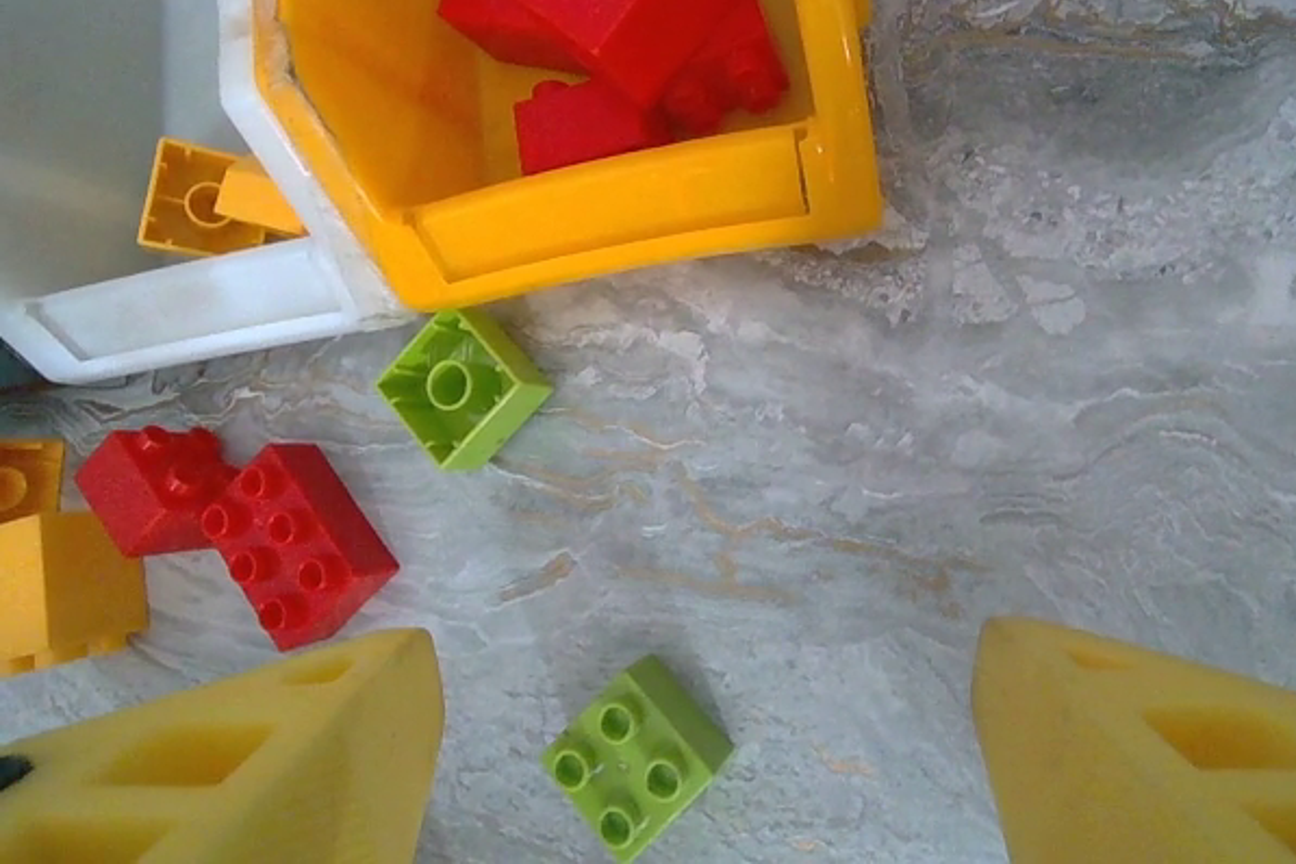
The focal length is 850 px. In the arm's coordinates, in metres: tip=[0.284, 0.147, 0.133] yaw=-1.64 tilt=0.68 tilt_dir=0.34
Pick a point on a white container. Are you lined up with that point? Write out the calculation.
White container: pixel (153, 311)
Spot straight below the gripper: (857, 570)
Offset right in the picture ≈ -0.178 m
Offset up in the picture ≈ 0.070 m
Picture right, in the arm's axes = (cos(yaw), sin(yaw)) = (cos(-1.64), sin(-1.64)) = (-0.069, -0.998)
Picture up, in the arm's axes = (-sin(yaw), cos(yaw)) = (0.998, -0.069)
Move = offset right · picture right + offset up · picture up = -0.178 · (-0.069, -0.998) + 0.070 · (0.998, -0.069) = (0.082, 0.173) m
Target = tip + move = (0.284, 0.147) + (0.082, 0.173) = (0.366, 0.320) m
Length of the move = √(0.082² + 0.173²) = 0.191 m
Lined up (within 0.02 m)? 0.191 ≥ 0.02, so no
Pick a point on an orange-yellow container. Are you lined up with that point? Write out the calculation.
Orange-yellow container: pixel (348, 18)
Spot straight below the gripper: (857, 570)
Offset right in the picture ≈ -0.099 m
Offset up in the picture ≈ 0.127 m
Picture right, in the arm's axes = (cos(yaw), sin(yaw)) = (cos(-1.64), sin(-1.64)) = (-0.069, -0.998)
Picture up, in the arm's axes = (-sin(yaw), cos(yaw)) = (0.998, -0.069)
Move = offset right · picture right + offset up · picture up = -0.099 · (-0.069, -0.998) + 0.127 · (0.998, -0.069) = (0.134, 0.090) m
Target = tip + move = (0.284, 0.147) + (0.134, 0.090) = (0.418, 0.237) m
Length of the move = √(0.134² + 0.090²) = 0.161 m
Lined up (within 0.02 m)? 0.161 ≥ 0.02, so no
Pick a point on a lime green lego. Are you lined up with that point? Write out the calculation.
Lime green lego: pixel (637, 756)
Spot straight below the gripper: (857, 570)
Offset right in the picture ≈ -0.050 m
Offset up in the picture ≈ -0.041 m
Picture right, in the arm's axes = (cos(yaw), sin(yaw)) = (cos(-1.64), sin(-1.64)) = (-0.069, -0.998)
Picture up, in the arm's axes = (-sin(yaw), cos(yaw)) = (0.998, -0.069)
Move = offset right · picture right + offset up · picture up = -0.050 · (-0.069, -0.998) + (-0.041) · (0.998, -0.069) = (-0.037, 0.053) m
Target = tip + move = (0.284, 0.147) + (-0.037, 0.053) = (0.247, 0.200) m
Length of the move = √((-0.037)² + 0.053²) = 0.065 m
Lined up (within 0.02 m)? 0.065 ≥ 0.02, so no
